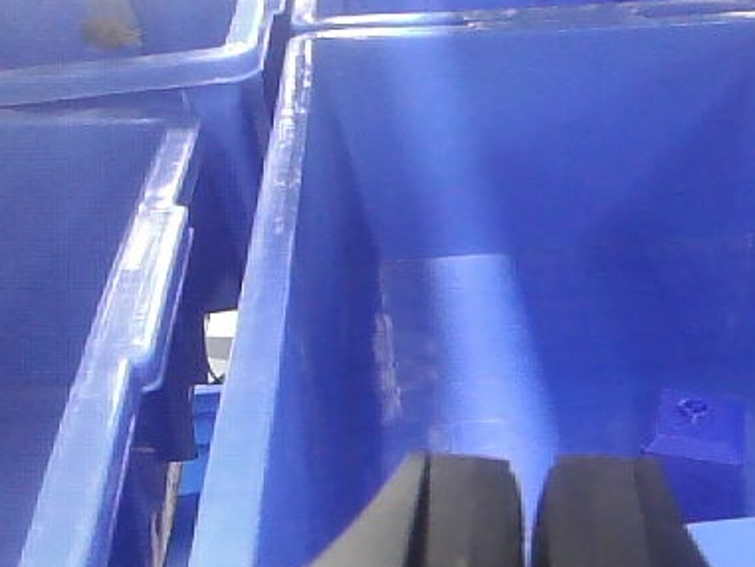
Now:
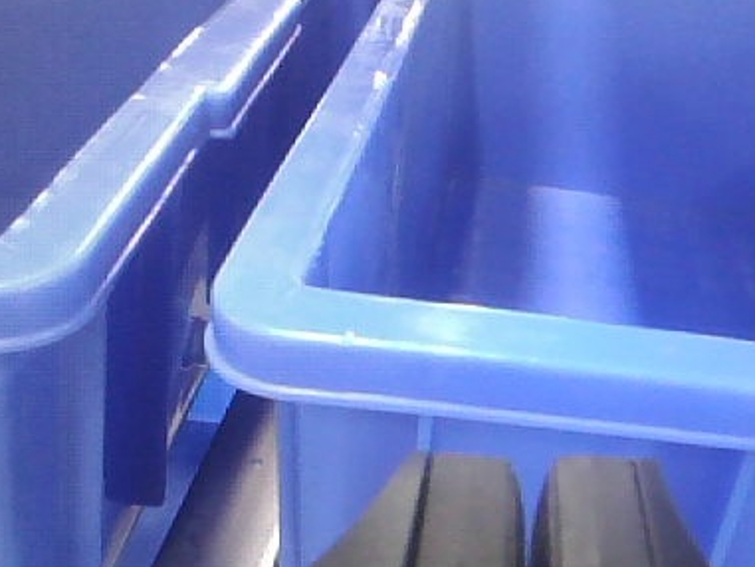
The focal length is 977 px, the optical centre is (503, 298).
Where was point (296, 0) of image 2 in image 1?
[183, 211]
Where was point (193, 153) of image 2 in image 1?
[133, 419]
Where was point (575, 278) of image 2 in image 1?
[482, 351]
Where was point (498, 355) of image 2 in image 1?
out of view
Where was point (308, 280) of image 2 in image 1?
[257, 565]
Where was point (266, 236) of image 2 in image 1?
[216, 529]
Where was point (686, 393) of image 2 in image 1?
out of view
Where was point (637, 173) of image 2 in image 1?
[519, 231]
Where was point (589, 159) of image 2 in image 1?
[474, 228]
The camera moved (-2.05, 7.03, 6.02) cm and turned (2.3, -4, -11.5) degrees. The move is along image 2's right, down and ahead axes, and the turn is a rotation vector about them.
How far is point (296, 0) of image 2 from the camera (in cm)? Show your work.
Same point in image 1: (183, 211)
Lens distortion: small
Without the rotation = (183, 211) rotated by (-2.3, 4, 11.5) degrees = (277, 198)
Shift in y = 198 - 0 = 198 px
Pixels from centre = 198 - 298 = -100 px
Depth = (focal length × move down - pixels from centre × move ahead) / shift = (977 × 7.03 - (-100) × 6.02) / 198 = (6868.31 - (-602)) / 198 = 7470.31 / 198 = 37.7 cm
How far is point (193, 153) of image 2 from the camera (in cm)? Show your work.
Same point in image 1: (133, 419)
Lens distortion: small
Without the rotation = (133, 419) rotated by (-2.3, 4, 11.5) degrees = (187, 387)
Shift in y = 387 - 153 = 234 px
Pixels from centre = 387 - 298 = 89 px
Depth = (focal length × move down - pixels from centre × move ahead) / shift = (977 × 7.03 - 89 × 6.02) / 234 = (6868.31 - 535.78) / 234 = 6332.53 / 234 = 27.1 cm
